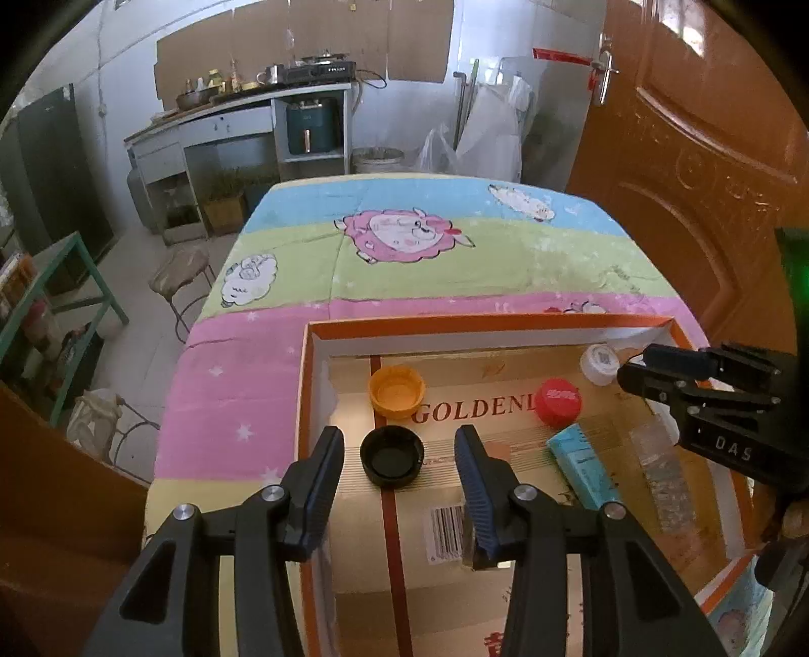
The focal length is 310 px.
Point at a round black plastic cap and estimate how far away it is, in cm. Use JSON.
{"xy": [392, 453], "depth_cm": 14.3}
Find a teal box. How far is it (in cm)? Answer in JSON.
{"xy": [571, 448], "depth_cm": 14.2}
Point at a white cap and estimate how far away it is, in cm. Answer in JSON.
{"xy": [599, 363], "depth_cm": 18.6}
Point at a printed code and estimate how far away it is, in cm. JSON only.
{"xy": [445, 521], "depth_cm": 13.1}
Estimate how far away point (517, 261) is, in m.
0.274
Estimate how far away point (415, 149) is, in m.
1.553
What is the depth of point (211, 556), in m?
0.061
